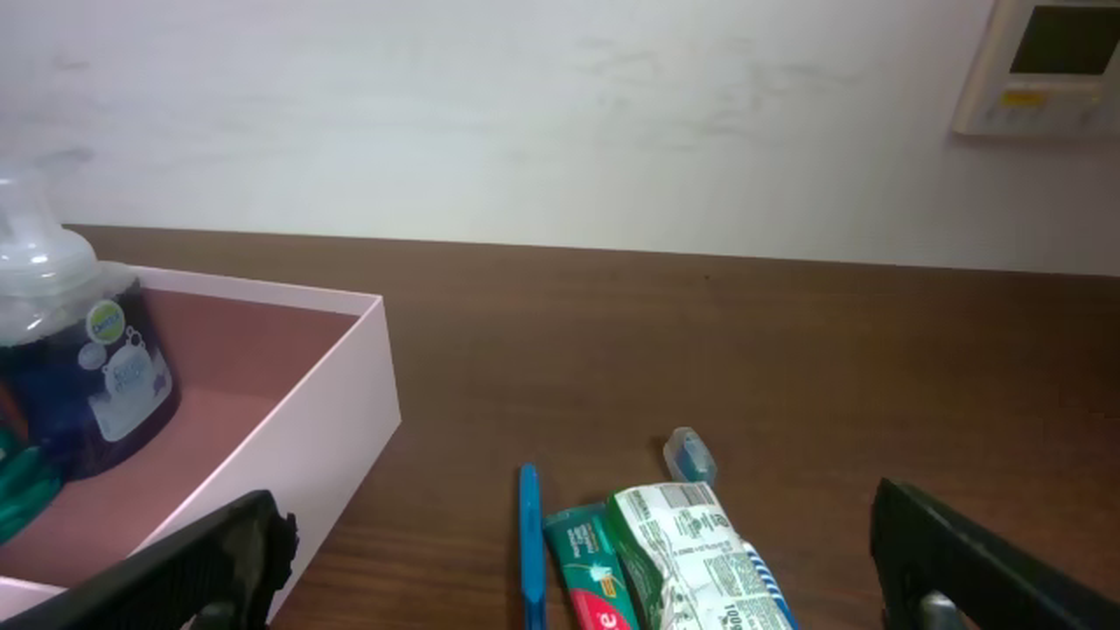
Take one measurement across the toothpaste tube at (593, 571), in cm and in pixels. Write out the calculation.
Actual size ~ 2.6 cm
Opposite edges: (564, 580), (618, 564)
Apparent size = sqrt((618 - 564)**2 + (580 - 564)**2) = 56 px
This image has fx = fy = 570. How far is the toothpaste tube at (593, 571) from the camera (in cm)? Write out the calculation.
Depth = focal length * actual size / apparent size = 570 * 2.6 / 56 = 26.5 cm
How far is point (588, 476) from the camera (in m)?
0.332
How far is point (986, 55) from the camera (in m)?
0.486
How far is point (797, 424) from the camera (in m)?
0.377
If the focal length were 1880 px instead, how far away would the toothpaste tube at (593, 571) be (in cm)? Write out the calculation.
Depth = focal length * actual size / apparent size = 1880 * 2.6 / 56 = 87.3 cm
